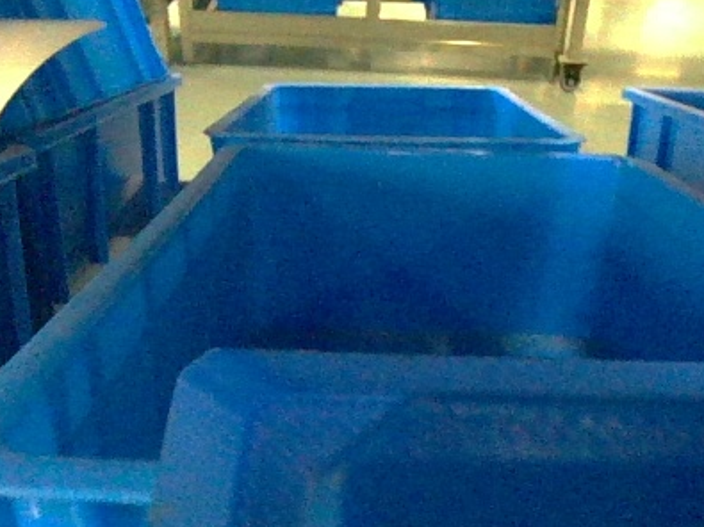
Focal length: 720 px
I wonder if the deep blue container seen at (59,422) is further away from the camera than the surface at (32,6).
no
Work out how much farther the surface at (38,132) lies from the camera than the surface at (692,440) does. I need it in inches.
approx. 19.9 inches
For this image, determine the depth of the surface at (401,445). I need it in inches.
approx. 2.7 inches
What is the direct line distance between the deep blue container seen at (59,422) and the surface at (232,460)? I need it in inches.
approx. 6.5 inches
